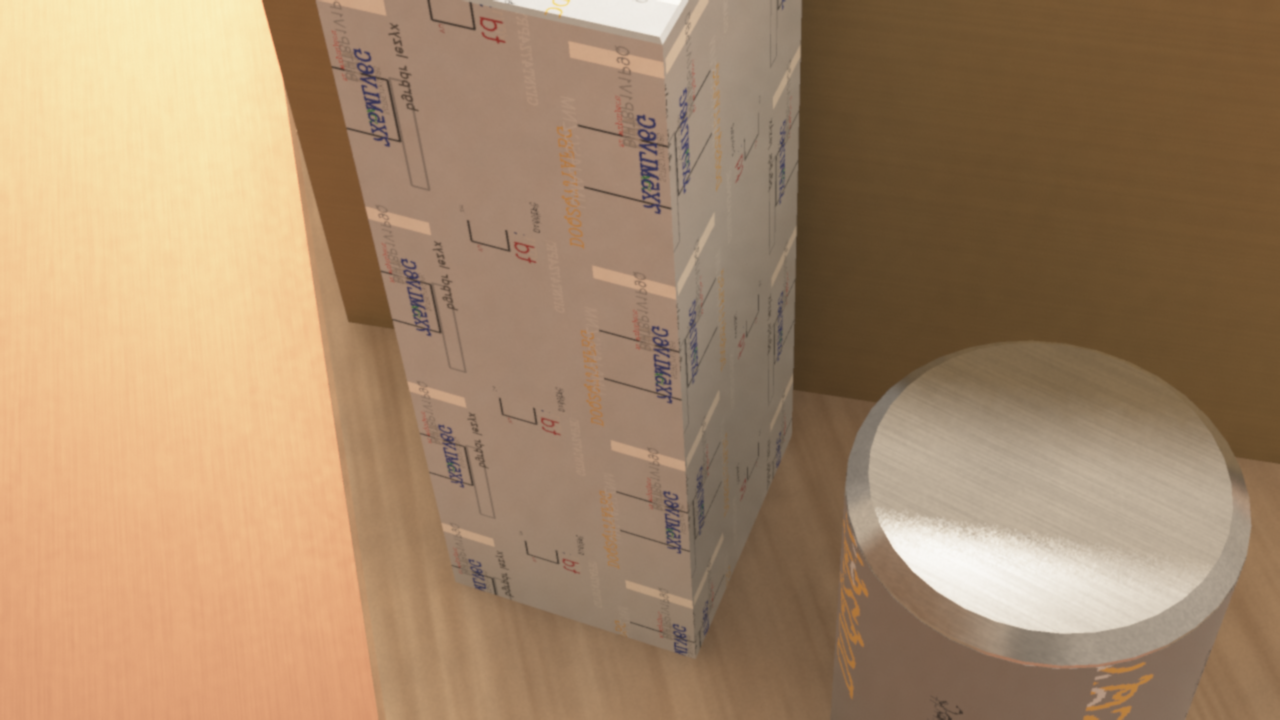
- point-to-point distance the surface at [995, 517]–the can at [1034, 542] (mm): 8
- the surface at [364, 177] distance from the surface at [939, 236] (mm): 152
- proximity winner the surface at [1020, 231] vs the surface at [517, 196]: surface at [517, 196]
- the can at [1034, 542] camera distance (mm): 319
